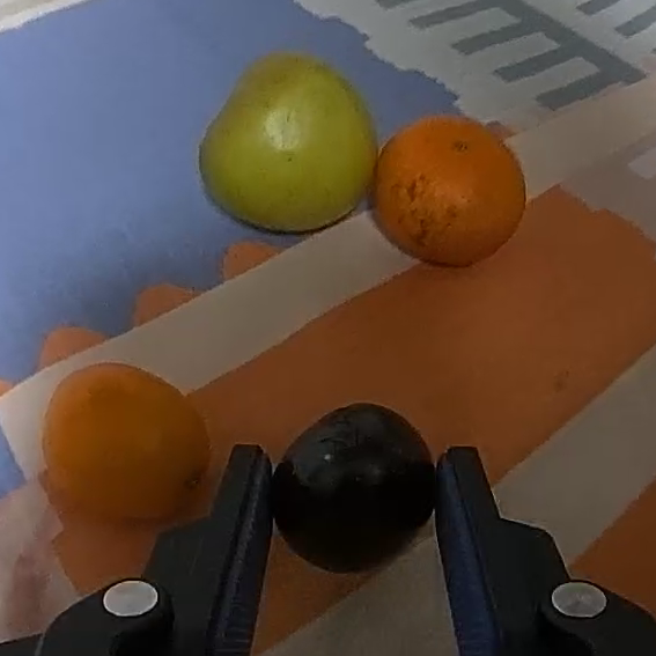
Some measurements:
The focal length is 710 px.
Poking the big green fruit at <287, 144> so it drifts toward the big orange at <449, 192>: right or left side, as the camera sees it?
left
From the camera's view, which side of the small orange at <125, 441> faces away from the big orange at <449, 192>, right or left, so a sideways reach there won't hit the big orange at <449, 192>?
left
Suppose both were swapped for identical balls at the same spots. Which ball would appear larger, the big green fruit at <287, 144> or the dark purple fruit at <351, 487>?
the dark purple fruit
Scanning this photo from top to bottom, which do you reach first, the dark purple fruit at <351, 487> or the big green fruit at <287, 144>?
the big green fruit
